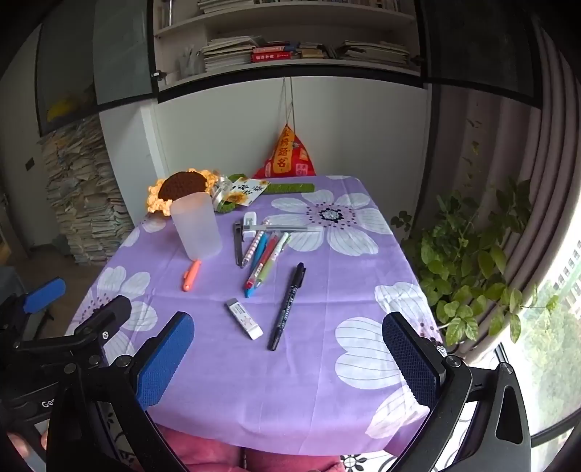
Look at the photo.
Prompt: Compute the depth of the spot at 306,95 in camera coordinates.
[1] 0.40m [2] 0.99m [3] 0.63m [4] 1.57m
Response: [3]

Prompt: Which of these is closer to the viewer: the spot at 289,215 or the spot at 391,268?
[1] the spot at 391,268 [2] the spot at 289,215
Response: [1]

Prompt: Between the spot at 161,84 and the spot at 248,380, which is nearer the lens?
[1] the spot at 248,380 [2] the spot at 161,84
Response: [1]

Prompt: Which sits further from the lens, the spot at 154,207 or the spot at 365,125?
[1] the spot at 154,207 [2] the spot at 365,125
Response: [2]

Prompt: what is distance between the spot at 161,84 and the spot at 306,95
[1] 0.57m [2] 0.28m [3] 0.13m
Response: [1]

